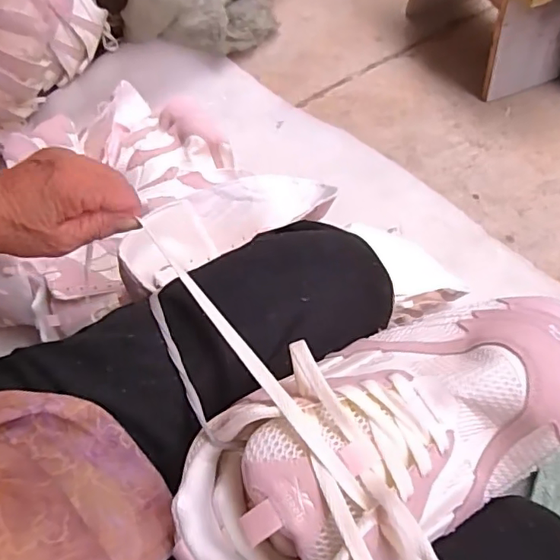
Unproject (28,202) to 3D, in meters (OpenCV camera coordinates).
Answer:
(-0.154, -0.047, 0.334)

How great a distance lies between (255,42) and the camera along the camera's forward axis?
3.638 feet

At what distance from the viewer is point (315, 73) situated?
1098mm

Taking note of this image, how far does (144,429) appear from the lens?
33.9 centimetres

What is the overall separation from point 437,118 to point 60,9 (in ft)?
2.303

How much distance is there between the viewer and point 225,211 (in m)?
0.616

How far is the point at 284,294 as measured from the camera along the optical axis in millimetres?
358

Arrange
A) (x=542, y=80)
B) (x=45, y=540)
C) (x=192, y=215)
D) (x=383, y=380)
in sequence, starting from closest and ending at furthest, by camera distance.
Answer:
(x=45, y=540) → (x=383, y=380) → (x=192, y=215) → (x=542, y=80)

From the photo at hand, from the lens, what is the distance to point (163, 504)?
32.9cm

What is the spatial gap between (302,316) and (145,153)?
561 mm

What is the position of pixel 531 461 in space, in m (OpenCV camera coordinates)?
(0.143, 0.103, 0.305)

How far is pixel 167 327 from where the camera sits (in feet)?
1.179

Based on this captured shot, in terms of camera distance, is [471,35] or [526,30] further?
[471,35]

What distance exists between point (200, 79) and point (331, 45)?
290mm

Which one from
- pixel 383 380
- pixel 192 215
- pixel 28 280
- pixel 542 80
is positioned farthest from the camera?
pixel 542 80

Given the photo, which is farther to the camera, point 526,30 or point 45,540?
point 526,30

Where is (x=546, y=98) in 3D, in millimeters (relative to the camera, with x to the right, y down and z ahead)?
(511, -347, 1039)

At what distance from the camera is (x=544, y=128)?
1005mm

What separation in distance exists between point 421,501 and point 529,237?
2.400 ft

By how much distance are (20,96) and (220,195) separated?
1.709ft

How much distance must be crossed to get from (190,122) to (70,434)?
59.7 centimetres

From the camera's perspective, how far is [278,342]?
349 millimetres

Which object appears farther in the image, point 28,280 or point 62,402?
point 28,280
